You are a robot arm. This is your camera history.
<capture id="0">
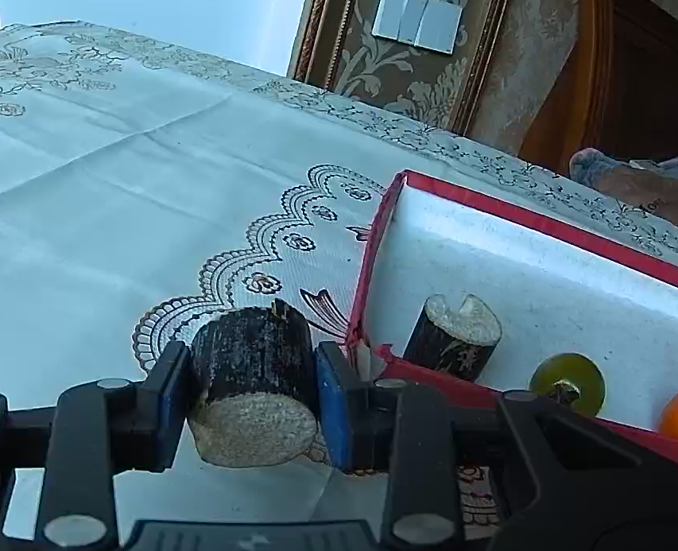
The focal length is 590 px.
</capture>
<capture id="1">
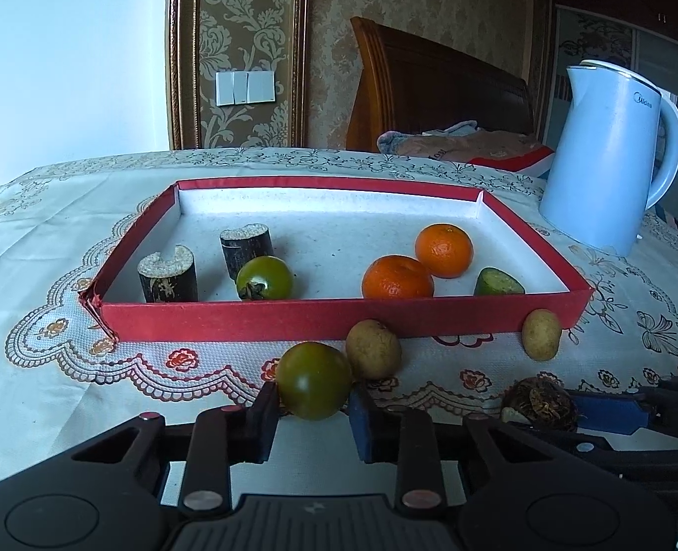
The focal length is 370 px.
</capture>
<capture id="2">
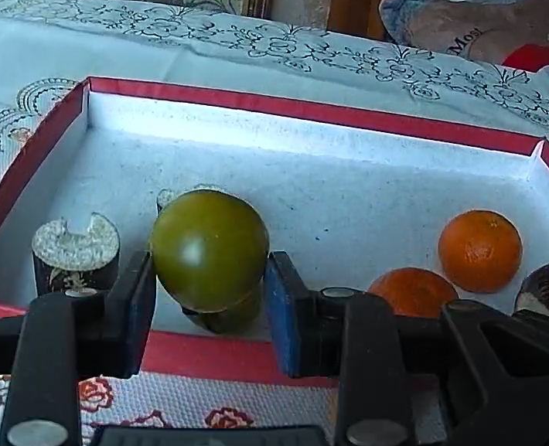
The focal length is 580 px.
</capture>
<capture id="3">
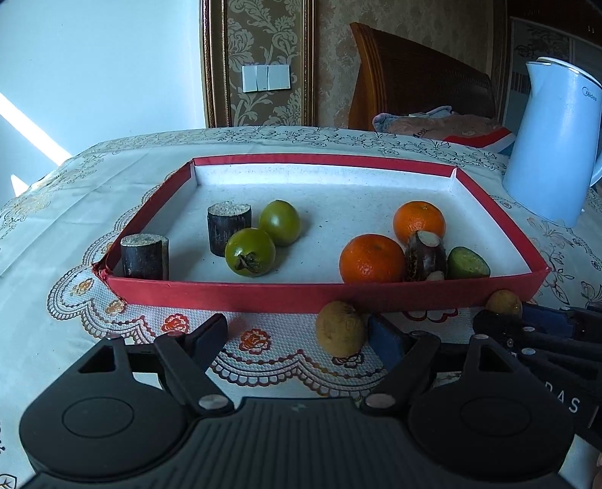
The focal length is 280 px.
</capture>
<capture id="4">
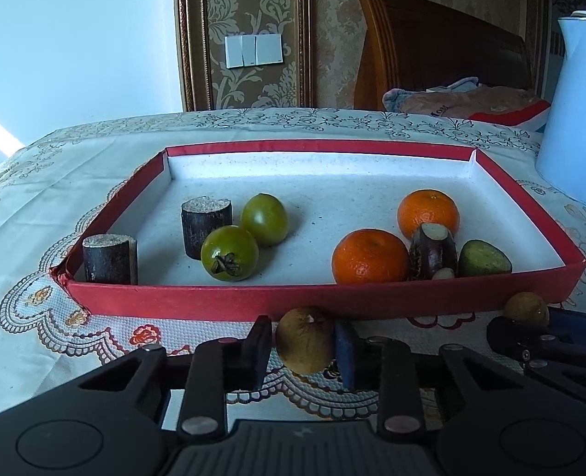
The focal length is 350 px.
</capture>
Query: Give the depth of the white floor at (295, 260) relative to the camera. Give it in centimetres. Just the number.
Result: 22.1
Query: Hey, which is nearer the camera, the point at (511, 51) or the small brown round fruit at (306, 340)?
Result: small brown round fruit at (306, 340)
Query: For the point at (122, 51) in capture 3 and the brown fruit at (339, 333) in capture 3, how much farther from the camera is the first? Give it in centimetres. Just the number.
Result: 40.9
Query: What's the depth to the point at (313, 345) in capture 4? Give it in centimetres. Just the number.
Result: 13.9
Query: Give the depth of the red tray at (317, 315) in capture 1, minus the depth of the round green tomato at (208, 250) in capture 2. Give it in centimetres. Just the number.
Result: 3.9
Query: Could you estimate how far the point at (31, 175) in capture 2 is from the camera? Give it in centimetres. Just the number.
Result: 26.2
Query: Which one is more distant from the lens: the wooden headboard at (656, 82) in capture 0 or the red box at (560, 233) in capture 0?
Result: wooden headboard
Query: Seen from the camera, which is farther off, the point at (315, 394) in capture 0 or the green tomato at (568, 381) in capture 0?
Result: green tomato at (568, 381) in capture 0
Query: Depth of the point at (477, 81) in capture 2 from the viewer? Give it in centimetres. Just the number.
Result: 56.8
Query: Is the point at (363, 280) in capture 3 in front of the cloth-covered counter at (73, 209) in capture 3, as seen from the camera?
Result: Yes
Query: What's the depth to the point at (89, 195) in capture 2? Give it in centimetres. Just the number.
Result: 29.2
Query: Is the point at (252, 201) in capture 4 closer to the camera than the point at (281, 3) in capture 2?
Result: Yes
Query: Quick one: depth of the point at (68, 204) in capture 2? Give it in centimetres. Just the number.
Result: 28.0
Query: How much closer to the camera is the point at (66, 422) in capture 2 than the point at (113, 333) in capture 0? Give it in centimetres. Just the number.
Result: 15.0
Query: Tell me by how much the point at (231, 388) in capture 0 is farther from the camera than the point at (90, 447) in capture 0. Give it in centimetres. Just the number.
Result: 5.1
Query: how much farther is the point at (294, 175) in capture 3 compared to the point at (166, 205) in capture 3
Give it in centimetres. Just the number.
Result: 6.1
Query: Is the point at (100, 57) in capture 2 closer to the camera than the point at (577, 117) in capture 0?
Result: Yes
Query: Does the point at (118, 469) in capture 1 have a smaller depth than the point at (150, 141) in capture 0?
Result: Yes
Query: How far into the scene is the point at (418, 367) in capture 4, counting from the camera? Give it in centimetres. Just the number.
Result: 8.8
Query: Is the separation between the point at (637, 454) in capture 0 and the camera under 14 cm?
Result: Yes
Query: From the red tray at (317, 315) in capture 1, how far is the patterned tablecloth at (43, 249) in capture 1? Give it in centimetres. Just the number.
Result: 28.3
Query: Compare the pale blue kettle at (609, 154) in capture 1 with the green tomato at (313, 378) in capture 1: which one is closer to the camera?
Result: green tomato
